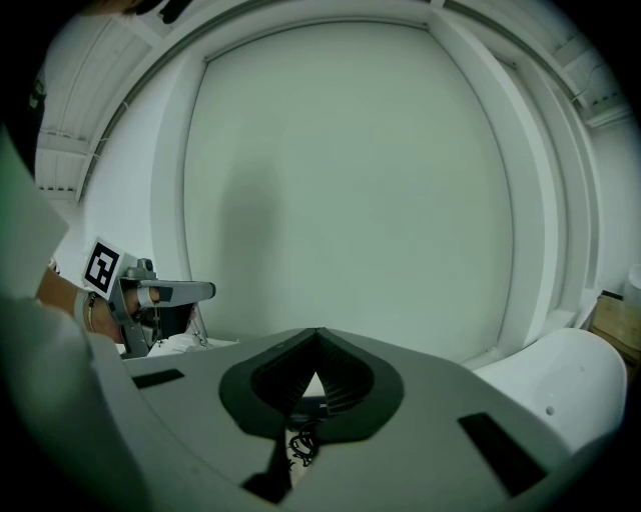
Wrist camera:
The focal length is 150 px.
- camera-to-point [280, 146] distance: 19.1 in
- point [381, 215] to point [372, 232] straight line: 2.6 in
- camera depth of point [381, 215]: 18.9 in
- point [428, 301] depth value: 19.4 in
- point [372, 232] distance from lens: 19.3 in
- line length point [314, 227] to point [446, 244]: 19.2 in
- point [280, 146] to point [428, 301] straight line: 31.8 in
